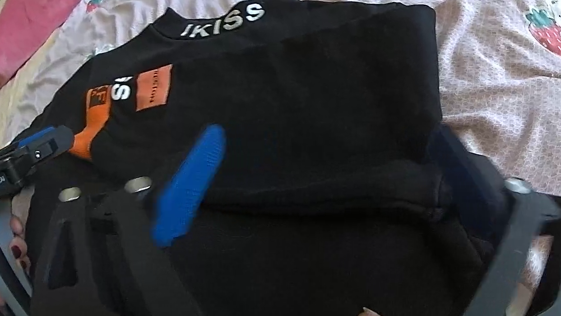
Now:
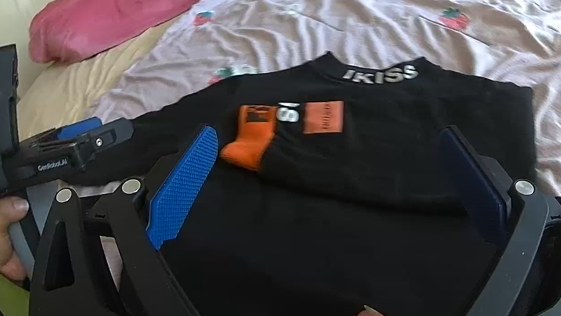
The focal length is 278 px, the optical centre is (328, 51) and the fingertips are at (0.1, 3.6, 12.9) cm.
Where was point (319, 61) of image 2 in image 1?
[159, 22]
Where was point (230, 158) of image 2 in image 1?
[74, 151]
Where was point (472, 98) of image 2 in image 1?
[330, 32]
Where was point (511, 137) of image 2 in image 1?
[393, 83]
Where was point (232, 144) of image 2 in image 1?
[77, 135]
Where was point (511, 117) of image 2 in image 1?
[394, 53]
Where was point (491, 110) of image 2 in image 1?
[360, 47]
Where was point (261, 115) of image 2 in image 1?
[101, 96]
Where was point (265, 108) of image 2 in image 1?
[104, 89]
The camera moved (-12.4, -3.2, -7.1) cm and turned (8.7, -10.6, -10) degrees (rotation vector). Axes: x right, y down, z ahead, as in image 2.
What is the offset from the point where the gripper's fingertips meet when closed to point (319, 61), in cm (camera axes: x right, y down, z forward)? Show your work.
Same point in image 1: (159, 22)
Lens distortion: too large to triangulate
Estimated depth ≈ 38.3 cm
Right of the camera = (x − centre x) × depth / focal length = (319 − 328) × 38.3 / 278 = -1.2 cm
Down from the camera = (y − centre y) × depth / focal length = (61 − 51) × 38.3 / 278 = 1.4 cm
From the fingertips = (right, down, depth) − fingertips = (-1.2, 1.4, 38.3) − (0.1, 3.6, 12.9) = (-1.3, -2.2, 25.4) cm
Between the fingers? no
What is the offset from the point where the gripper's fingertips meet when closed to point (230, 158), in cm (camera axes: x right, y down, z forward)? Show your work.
Same point in image 1: (74, 151)
Lens distortion: too large to triangulate
Estimated depth ≈ 27.0 cm
Right of the camera ≈ -10.6 cm
Down from the camera ≈ 11.6 cm
From the fingertips = (right, down, depth) − fingertips = (-10.6, 11.6, 27.0) − (0.1, 3.6, 12.9) = (-10.7, 8.0, 14.1) cm
Between the fingers? no
